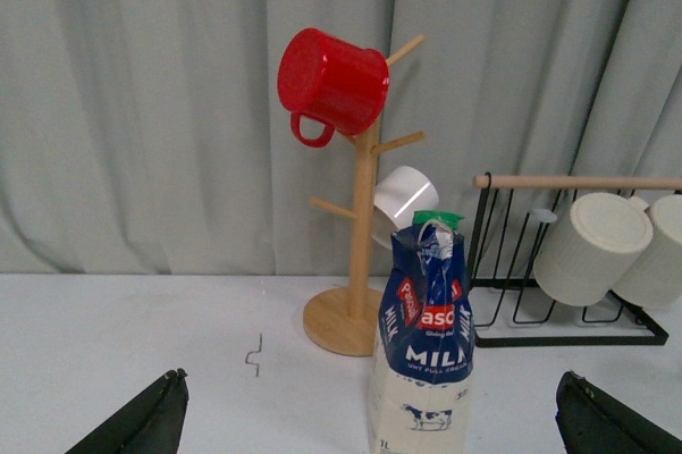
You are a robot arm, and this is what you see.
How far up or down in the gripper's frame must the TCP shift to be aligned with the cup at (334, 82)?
up by 0.03 metres

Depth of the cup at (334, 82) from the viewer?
0.35 metres

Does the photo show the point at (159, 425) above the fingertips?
no

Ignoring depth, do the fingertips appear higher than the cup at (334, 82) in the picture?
no

